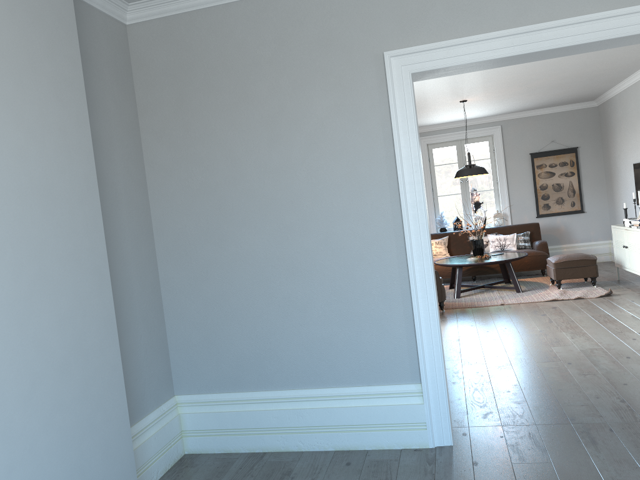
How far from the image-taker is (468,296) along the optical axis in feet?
25.1

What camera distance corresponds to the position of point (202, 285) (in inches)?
133

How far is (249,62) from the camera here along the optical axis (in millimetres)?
3222

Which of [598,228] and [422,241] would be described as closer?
[422,241]

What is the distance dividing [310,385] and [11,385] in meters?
1.75

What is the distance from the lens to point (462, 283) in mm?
8890

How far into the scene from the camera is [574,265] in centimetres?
720

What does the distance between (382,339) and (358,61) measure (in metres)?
1.56

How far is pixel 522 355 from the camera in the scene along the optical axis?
4632 mm

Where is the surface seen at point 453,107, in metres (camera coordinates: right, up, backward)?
(2.00, 1.93, -8.30)

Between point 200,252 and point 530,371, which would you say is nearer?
point 200,252

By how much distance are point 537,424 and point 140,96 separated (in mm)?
3072

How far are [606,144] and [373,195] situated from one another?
25.0 ft

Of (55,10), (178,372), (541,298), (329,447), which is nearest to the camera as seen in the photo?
(55,10)

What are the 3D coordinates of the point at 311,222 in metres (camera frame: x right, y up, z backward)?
(-0.05, 0.08, -3.20)

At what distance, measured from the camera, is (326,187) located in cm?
317

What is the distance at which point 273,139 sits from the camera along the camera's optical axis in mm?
3219

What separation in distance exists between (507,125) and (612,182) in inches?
76.8

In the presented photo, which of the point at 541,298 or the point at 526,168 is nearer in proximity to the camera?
the point at 541,298

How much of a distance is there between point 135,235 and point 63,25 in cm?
125

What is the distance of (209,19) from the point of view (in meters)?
3.26

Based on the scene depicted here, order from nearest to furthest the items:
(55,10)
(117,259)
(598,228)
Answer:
(55,10) → (117,259) → (598,228)

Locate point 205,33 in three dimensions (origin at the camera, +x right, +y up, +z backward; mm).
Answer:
(-673, 1197, -3268)
